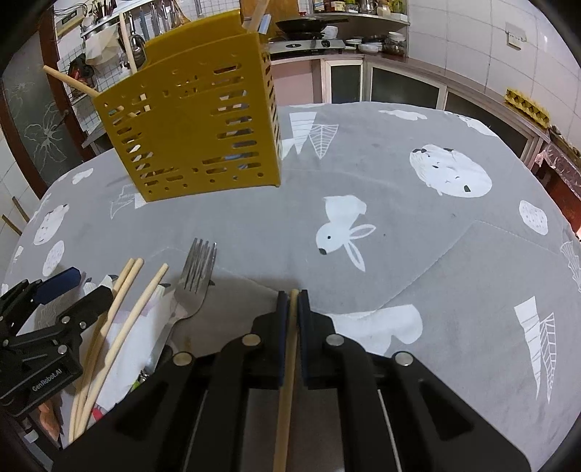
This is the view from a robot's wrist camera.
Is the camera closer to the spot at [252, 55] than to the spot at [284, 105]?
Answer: yes
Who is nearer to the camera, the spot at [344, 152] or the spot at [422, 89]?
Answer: the spot at [344, 152]
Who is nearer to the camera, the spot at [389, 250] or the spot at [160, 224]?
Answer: the spot at [389, 250]
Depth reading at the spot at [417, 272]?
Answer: ~12.8 cm
